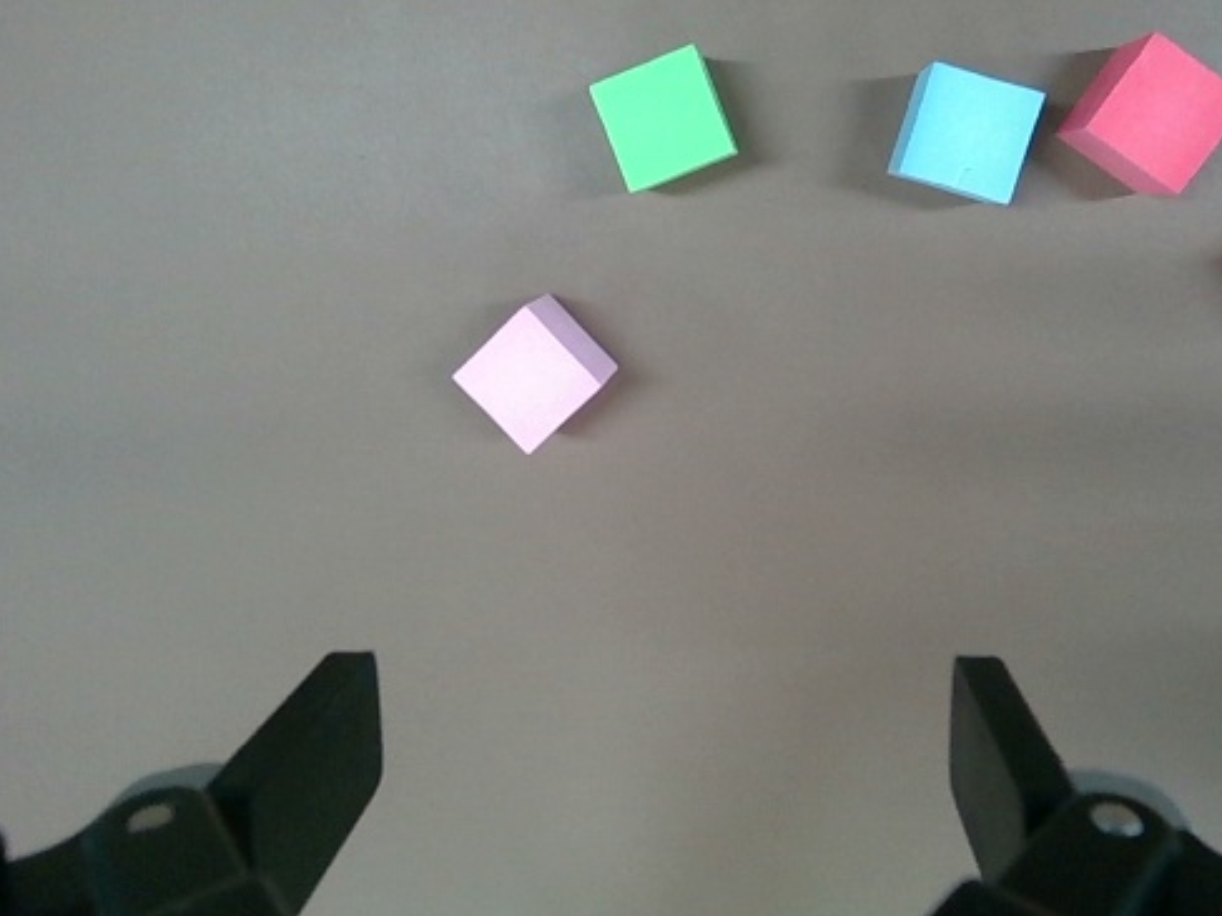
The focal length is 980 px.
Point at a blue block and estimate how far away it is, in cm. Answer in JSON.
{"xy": [972, 121], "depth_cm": 50.6}
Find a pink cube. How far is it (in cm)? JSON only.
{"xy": [1155, 114], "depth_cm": 50.0}
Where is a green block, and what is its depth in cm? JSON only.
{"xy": [658, 109], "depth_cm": 51.2}
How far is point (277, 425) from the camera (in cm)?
61.4
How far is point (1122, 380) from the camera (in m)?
0.58
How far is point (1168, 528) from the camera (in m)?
0.60
